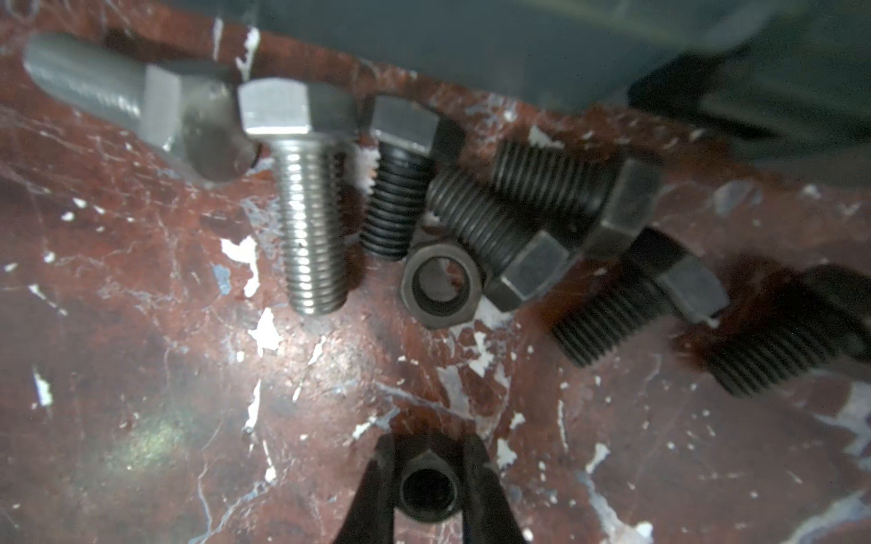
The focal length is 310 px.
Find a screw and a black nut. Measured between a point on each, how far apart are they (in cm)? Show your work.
Screw: at (297, 116), depth ≈ 6.1 cm
Black nut: at (440, 314), depth ≈ 7.8 cm
Gap across the image ≈ 4.9 cm
Depth gap = 7.8 − 6.1 = 1.7 cm
Distance = √(gap across the image² + depth gap²) = √(4.9² + 1.7²) = 5.2 cm
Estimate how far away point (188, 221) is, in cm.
9.0
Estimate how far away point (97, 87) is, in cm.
7.0
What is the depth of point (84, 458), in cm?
10.8
